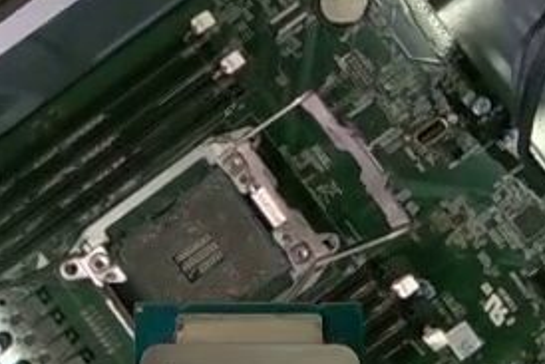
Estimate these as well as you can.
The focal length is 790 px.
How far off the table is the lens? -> The camera is at 14.0 inches.
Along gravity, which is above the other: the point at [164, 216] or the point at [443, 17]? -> It's the point at [164, 216].
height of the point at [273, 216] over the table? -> Its height is 1.0 inches.
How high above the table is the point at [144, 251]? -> Its height is 0.8 inches.
